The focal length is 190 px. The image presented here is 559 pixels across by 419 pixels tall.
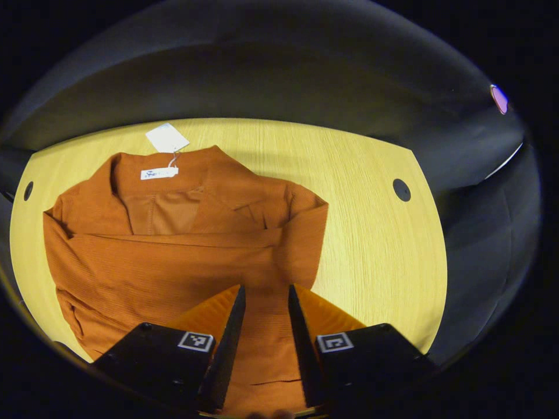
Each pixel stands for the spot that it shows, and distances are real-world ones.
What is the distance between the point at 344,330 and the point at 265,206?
0.618 ft

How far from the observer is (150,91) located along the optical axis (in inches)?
6.52

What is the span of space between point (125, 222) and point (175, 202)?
8.4 cm

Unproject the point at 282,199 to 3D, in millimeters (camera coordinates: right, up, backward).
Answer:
(4, 14, -244)

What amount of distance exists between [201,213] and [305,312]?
7.11 inches

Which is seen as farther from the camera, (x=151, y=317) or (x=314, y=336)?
(x=151, y=317)

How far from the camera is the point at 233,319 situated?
9.6 centimetres

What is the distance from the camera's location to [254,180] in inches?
9.49

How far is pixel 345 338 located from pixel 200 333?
2.69 inches

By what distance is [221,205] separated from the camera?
23.1 centimetres

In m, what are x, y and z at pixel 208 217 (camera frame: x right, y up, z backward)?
(-0.090, -0.011, -0.222)

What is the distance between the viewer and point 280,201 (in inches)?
9.58

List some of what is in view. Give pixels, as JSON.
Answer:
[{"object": "orange garment", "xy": [180, 256]}, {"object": "white tag", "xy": [167, 138]}, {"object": "yellow wooden table", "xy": [366, 233]}]

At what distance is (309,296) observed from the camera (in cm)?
12.8

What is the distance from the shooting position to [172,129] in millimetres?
249

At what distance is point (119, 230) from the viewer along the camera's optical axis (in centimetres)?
18.4

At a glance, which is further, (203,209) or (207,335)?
(203,209)

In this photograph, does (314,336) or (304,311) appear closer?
(314,336)
